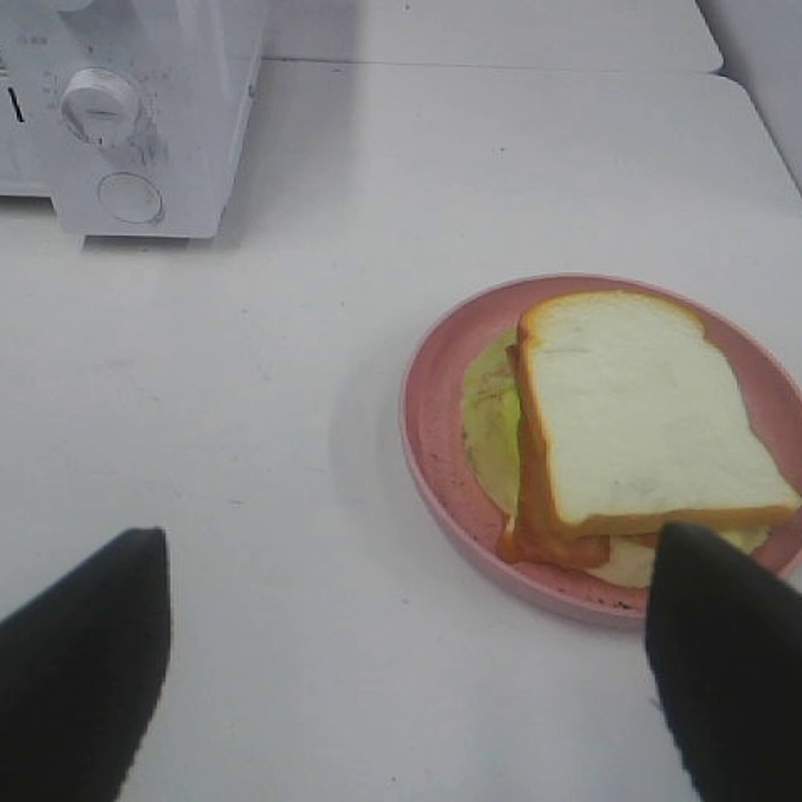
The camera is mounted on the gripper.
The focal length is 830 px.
To bring the tool in line with the round pink plate at pixel <428, 438>, nudge it right.
Seen from the wrist camera, the sandwich at pixel <629, 410> is offset from the fingertips by 10.7 cm to the right.
The fingertips would draw level with the sandwich at pixel <629, 410> after a forward move of 25.2 cm.
Only counting the approach direction, the round pink plate at pixel <428, 438> is forward of the fingertip plane by 28.4 cm.
